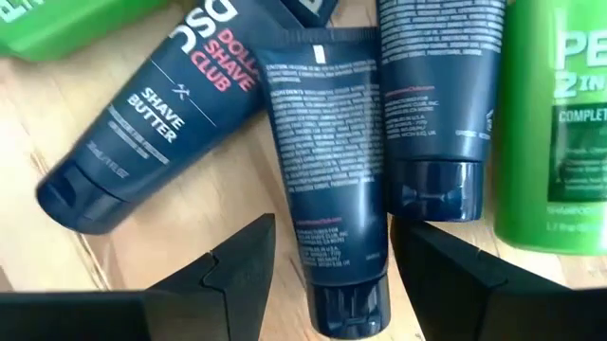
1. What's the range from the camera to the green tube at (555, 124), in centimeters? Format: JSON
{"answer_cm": 8.3}
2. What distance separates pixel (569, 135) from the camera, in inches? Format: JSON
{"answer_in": 3.2}
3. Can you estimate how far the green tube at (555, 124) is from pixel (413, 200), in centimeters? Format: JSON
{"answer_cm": 4.3}
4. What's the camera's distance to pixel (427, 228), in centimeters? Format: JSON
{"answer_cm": 8.9}
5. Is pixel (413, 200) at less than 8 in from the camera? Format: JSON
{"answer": true}
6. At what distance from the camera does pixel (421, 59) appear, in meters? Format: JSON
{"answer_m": 0.083}
